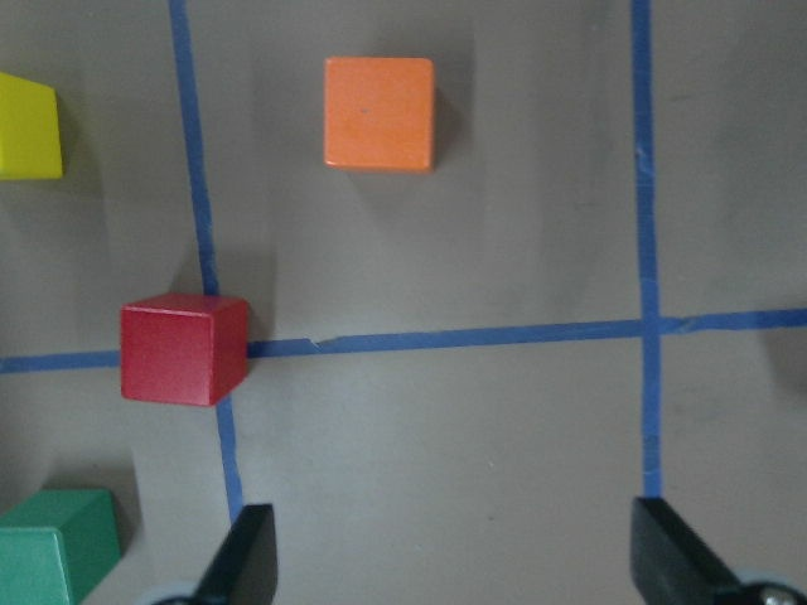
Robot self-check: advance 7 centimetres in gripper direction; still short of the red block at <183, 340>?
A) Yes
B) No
A) Yes
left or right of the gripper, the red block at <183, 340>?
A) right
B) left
B) left
